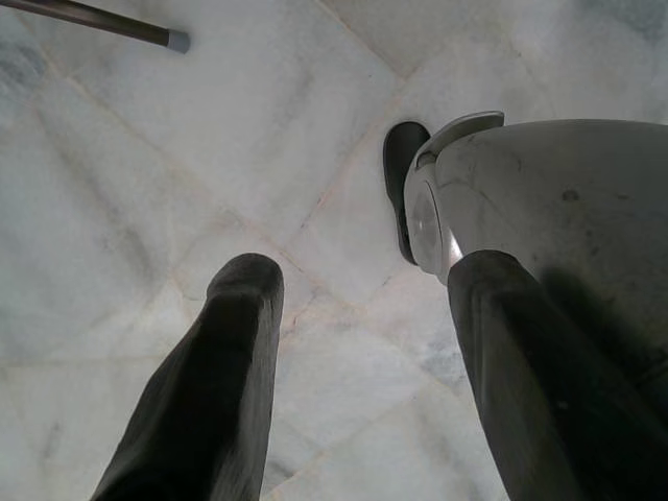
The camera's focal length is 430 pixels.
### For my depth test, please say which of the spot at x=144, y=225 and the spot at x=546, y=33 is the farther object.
The spot at x=144, y=225

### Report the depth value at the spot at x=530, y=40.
0.529 m

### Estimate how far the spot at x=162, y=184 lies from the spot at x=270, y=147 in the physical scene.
0.168 m

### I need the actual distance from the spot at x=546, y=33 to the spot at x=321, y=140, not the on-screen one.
0.310 m

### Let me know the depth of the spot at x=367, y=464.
0.711 m

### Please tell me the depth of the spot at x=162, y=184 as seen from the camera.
0.605 m

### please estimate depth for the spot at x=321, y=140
0.575 m

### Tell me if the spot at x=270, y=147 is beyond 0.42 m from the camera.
Yes

